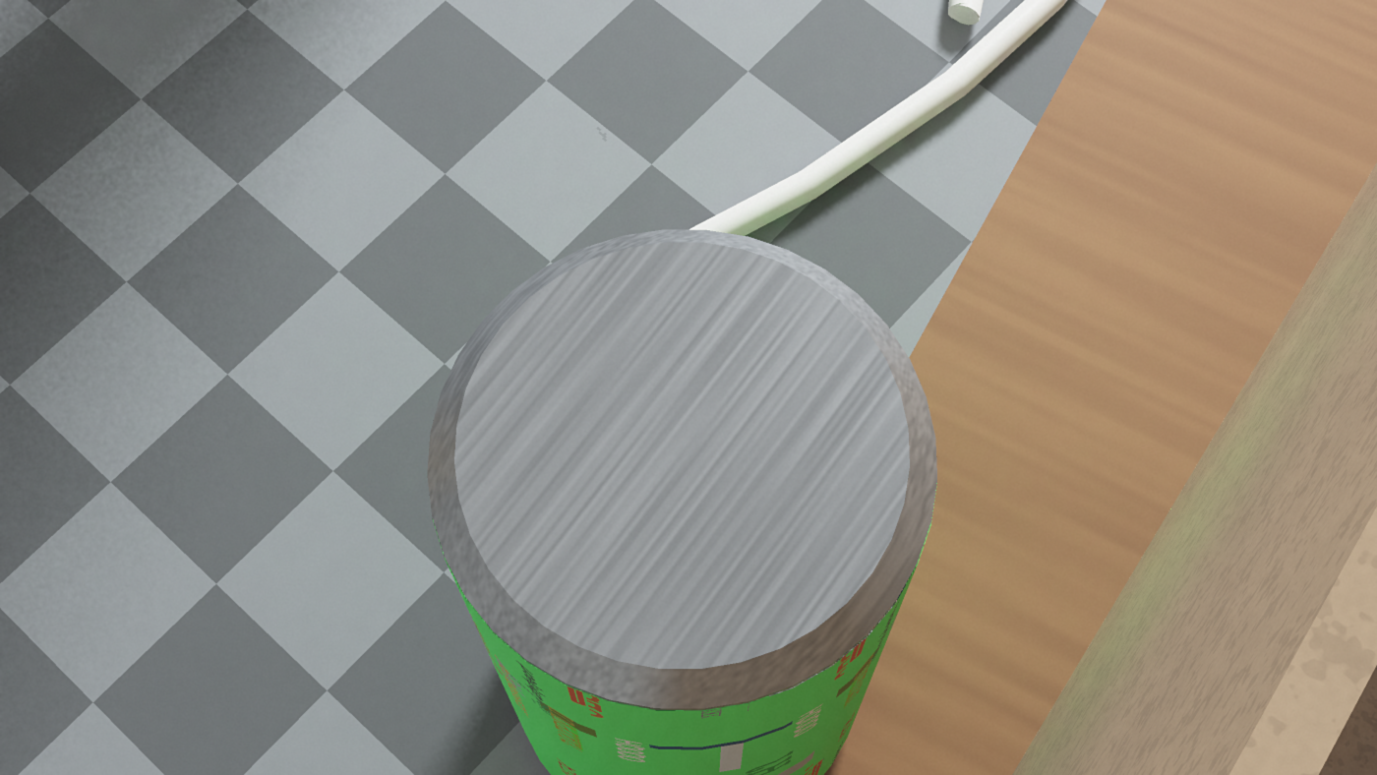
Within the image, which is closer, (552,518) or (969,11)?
(552,518)

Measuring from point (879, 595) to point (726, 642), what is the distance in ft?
0.067

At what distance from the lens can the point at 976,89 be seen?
38.4 centimetres

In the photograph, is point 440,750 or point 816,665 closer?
point 816,665

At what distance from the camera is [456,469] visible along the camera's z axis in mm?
222

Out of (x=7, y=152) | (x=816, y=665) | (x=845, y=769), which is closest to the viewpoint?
(x=816, y=665)

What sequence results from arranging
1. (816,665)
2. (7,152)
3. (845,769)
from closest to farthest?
(816,665) → (845,769) → (7,152)

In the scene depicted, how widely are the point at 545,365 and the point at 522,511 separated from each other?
20 mm

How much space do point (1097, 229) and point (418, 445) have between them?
0.490 feet

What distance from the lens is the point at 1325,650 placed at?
0.113 m

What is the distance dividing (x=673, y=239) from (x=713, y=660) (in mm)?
58

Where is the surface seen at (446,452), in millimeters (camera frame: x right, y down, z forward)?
(-31, 8, 224)

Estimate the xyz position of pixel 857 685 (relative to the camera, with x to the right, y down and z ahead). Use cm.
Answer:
(2.5, 4.3, 25.4)

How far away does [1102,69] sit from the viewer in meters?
0.386

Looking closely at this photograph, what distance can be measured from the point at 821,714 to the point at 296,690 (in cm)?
12.9

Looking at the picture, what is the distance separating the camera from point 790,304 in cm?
23.0

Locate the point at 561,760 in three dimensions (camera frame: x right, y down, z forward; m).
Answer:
(-0.021, 0.061, 0.284)

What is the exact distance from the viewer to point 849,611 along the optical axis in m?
0.215

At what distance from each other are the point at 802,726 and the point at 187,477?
160mm

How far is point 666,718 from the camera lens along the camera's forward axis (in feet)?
0.719

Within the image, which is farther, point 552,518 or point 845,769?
point 845,769

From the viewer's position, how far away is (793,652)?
21.3 cm

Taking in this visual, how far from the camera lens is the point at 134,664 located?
1.105 ft
